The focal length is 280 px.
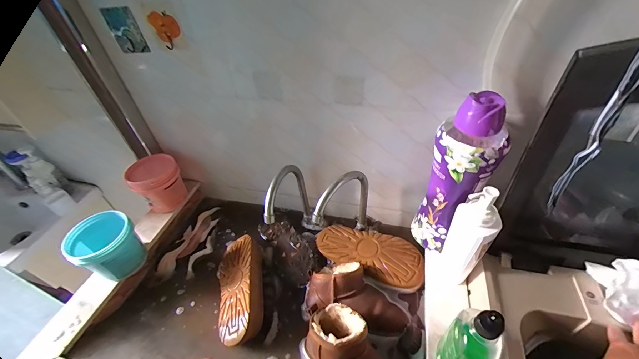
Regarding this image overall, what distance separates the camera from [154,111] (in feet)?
2.69

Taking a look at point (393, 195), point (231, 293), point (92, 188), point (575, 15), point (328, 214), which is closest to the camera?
point (575, 15)

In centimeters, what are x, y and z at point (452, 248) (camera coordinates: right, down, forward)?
(24.8, 12.8, 52.3)

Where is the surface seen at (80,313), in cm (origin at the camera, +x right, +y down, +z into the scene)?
(-50.8, 28.5, 59.5)

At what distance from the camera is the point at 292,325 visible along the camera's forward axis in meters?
0.61

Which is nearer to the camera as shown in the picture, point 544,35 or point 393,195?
point 544,35

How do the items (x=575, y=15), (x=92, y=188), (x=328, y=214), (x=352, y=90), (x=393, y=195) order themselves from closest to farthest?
(x=575, y=15), (x=352, y=90), (x=393, y=195), (x=328, y=214), (x=92, y=188)

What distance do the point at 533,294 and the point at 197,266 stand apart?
743 mm

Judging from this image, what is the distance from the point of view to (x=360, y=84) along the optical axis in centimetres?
52.5

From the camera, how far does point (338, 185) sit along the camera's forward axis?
56.3 centimetres

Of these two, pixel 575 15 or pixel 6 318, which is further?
pixel 6 318

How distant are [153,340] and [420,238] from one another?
2.059ft

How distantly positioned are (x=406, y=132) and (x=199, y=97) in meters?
0.58

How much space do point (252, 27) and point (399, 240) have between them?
62.1 cm

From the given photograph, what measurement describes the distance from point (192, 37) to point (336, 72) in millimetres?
322

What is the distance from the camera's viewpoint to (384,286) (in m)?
0.65

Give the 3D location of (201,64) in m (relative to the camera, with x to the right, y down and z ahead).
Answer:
(-0.285, -0.279, 0.679)

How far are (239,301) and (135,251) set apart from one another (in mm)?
263

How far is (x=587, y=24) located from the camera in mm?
383

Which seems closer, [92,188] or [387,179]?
[387,179]

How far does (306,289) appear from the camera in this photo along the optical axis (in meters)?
0.66

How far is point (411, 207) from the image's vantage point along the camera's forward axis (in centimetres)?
71.6

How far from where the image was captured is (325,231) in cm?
75.7
